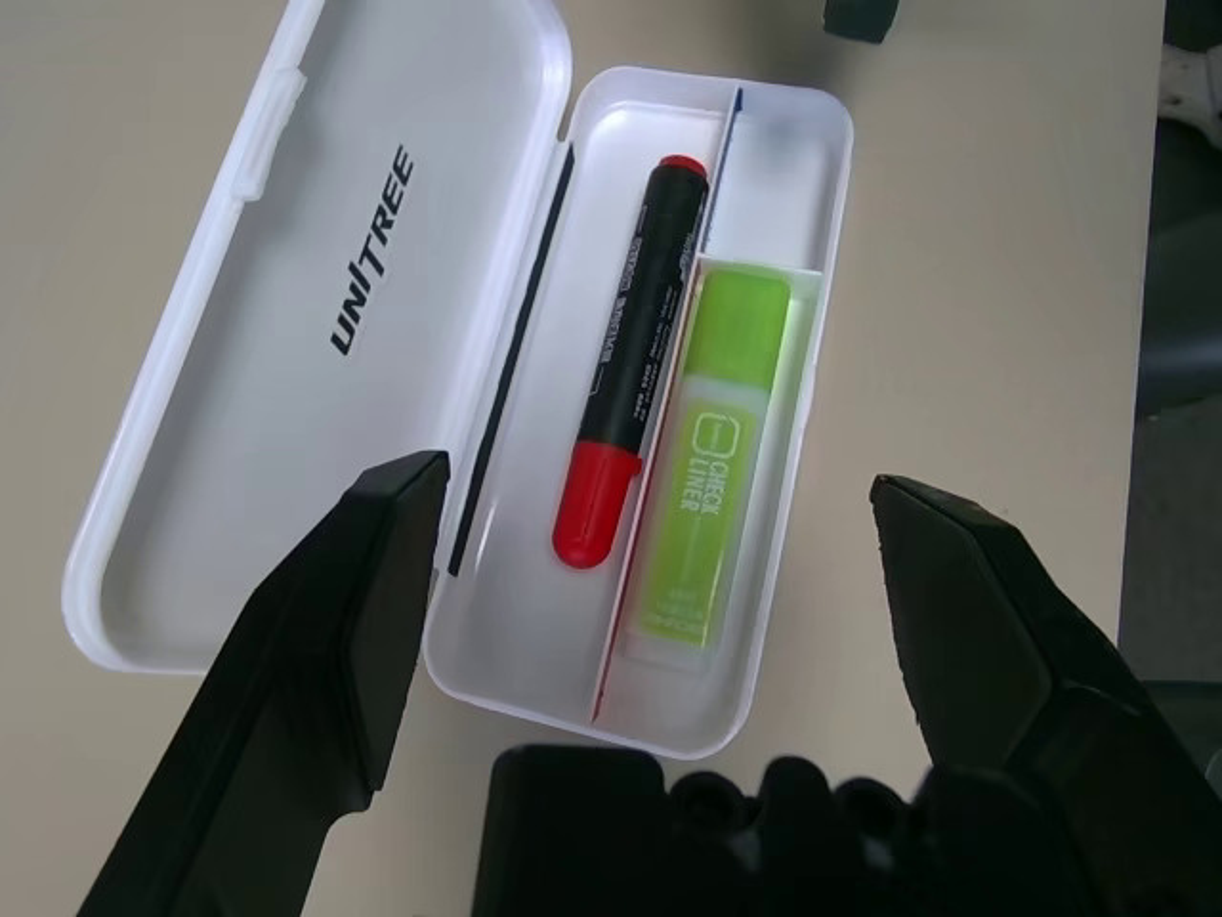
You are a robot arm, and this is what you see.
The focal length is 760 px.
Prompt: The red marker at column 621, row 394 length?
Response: 12.1 cm

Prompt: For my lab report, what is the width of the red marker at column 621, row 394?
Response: 1.7 cm

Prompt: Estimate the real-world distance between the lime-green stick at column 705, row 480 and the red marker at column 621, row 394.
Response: 3.2 cm

